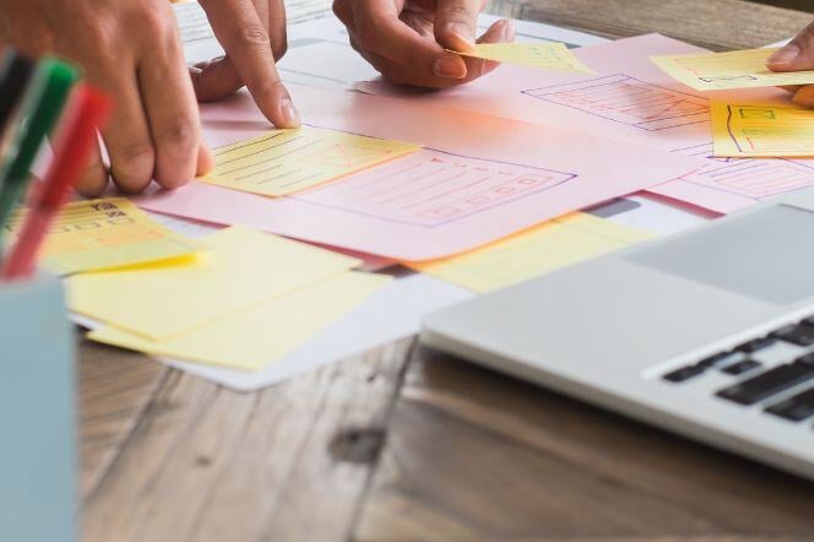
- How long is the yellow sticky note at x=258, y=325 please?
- ~113 mm.
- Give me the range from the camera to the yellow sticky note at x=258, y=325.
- ~866 mm.
